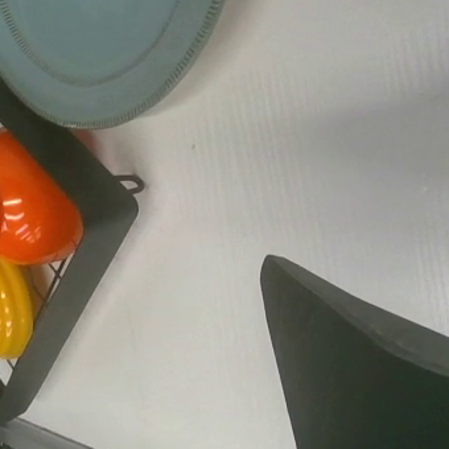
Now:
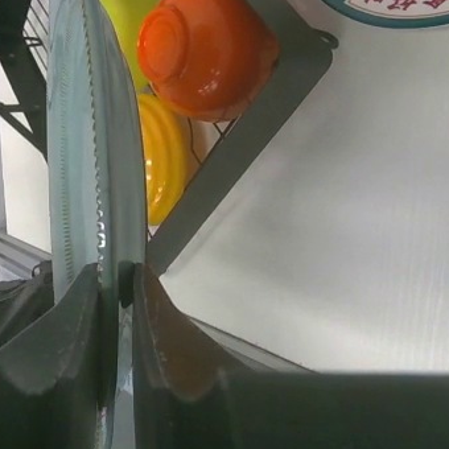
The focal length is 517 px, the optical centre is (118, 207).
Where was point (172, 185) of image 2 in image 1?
[21, 321]
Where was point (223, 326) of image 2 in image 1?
[102, 444]
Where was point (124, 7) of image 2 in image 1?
out of view
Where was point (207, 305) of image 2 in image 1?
[83, 425]
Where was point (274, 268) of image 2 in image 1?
[134, 388]
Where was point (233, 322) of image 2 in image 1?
[109, 440]
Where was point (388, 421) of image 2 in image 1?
on the gripper
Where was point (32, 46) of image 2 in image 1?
out of view
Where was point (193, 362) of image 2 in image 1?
on the gripper
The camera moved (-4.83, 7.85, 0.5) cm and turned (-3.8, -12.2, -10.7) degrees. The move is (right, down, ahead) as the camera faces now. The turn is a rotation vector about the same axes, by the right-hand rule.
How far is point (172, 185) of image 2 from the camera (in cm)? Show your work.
Match in image 1: (21, 321)
Lens distortion: small
Corrected for the turn = (21, 321) rotated by (3.8, 12.2, 10.7) degrees = (116, 274)
Disparity in y = 274 − 185 = 89 px
Pixels from centre = 274 − 207 = 67 px
Depth = (focal length × move down − pixels from centre × move ahead) / disparity = (517 × 7.85 − 67 × 0.5) / 89 = (4058.45 − 33.5) / 89 = 4024.95 / 89 = 45.2 cm
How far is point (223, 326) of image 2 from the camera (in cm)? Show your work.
Match in image 1: (102, 444)
Lens distortion: small
Corrected for the turn = (102, 444) rotated by (3.8, 12.2, 10.7) degrees = (171, 409)
Disparity in y = 409 − 326 = 83 px
Pixels from centre = 409 − 207 = 202 px
Depth = (focal length × move down − pixels from centre × move ahead) / disparity = (517 × 7.85 − 202 × 0.5) / 83 = (4058.45 − 101) / 83 = 3957.45 / 83 = 47.7 cm
